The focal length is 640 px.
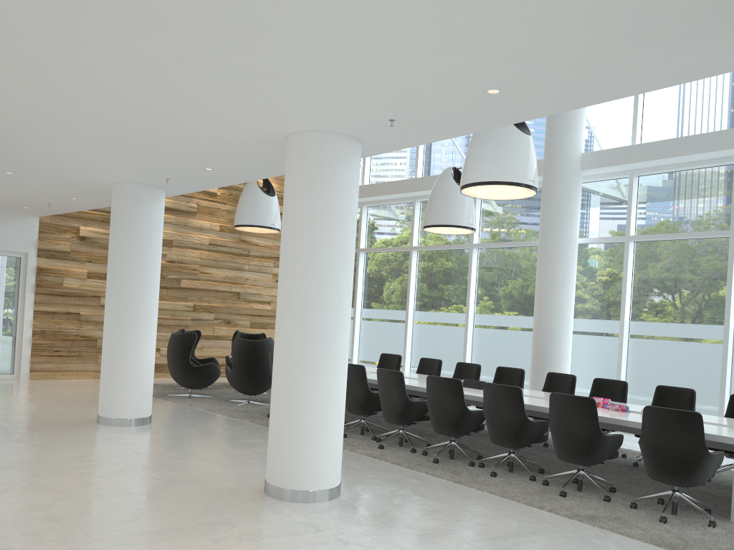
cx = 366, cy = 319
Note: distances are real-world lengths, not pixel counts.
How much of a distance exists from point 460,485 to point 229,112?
399 centimetres

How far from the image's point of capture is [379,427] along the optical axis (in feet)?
27.7

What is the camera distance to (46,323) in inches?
479

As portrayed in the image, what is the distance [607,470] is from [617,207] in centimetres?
529

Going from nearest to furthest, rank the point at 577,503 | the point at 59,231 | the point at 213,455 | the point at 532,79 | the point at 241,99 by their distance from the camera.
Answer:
the point at 532,79
the point at 241,99
the point at 577,503
the point at 213,455
the point at 59,231

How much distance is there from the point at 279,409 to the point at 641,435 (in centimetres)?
316

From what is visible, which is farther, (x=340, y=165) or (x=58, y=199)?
(x=58, y=199)

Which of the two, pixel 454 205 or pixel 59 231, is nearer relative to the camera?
pixel 454 205

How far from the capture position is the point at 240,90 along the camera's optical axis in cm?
444

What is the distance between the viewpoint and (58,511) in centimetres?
468

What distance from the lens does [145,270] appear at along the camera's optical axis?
814 centimetres

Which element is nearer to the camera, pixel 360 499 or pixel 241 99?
pixel 241 99

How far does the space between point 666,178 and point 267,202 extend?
6.75 meters

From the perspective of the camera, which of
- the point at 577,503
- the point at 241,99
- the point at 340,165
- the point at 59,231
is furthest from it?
the point at 59,231

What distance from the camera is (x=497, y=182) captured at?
22.3 ft

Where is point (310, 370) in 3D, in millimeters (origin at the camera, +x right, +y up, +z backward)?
(-468, -430, -5286)

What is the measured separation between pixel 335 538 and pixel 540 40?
11.2 feet

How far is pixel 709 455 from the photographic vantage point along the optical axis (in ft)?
17.3

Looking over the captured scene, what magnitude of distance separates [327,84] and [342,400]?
2598 millimetres

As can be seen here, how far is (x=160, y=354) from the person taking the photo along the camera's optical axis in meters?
13.7

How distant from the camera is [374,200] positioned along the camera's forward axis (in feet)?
47.8

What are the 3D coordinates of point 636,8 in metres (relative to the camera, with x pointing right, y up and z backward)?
(1.26, 1.46, -2.99)

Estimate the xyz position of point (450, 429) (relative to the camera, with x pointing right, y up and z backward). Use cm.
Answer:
(93, -122, -705)
